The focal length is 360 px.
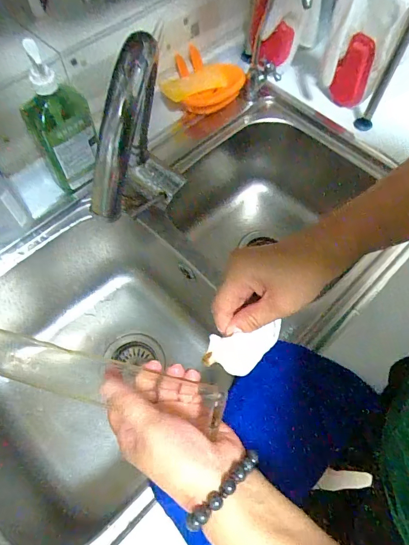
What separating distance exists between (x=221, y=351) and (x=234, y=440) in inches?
2.75

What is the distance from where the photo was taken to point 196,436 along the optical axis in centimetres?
26.1

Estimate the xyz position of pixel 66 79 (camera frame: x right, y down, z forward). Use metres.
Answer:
(-0.192, -0.268, 0.500)

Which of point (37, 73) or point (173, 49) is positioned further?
point (173, 49)

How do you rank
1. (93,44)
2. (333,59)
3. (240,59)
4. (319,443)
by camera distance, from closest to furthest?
(319,443) → (93,44) → (333,59) → (240,59)

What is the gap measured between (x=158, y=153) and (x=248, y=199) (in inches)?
9.17

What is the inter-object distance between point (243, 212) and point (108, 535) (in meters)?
0.599

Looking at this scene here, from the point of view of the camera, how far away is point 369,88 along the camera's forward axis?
601mm

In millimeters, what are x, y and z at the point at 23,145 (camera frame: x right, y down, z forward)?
(-260, -182, 517)

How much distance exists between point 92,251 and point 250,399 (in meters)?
0.375

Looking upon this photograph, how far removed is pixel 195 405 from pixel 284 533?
0.378 ft

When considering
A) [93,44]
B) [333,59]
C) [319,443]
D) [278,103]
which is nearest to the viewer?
[319,443]

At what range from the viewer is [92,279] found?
0.676 metres

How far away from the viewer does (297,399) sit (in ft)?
1.374

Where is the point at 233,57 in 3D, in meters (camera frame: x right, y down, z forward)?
(0.059, -0.432, 0.730)

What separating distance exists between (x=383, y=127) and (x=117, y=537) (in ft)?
3.577

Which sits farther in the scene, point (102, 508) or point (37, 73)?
point (102, 508)

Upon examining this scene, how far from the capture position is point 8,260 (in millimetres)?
515

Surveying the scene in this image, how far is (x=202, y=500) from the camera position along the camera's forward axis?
0.241 metres

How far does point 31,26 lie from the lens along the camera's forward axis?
507 mm

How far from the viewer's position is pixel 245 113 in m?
0.663

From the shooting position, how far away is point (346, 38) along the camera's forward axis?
55.4cm

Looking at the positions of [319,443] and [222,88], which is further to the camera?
[222,88]
